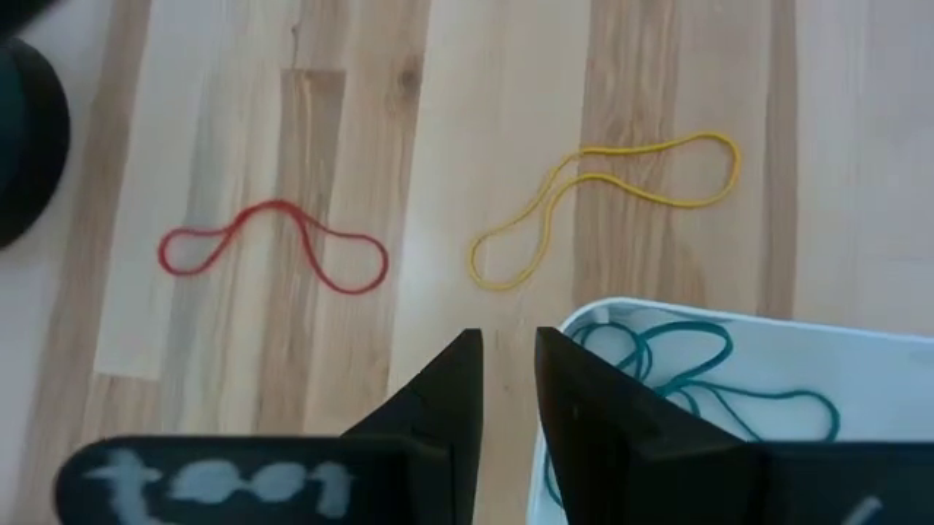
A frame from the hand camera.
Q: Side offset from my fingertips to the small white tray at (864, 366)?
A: Right by 17.2 cm
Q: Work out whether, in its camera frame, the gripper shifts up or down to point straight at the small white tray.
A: Down
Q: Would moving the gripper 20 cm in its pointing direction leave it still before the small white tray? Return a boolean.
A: False
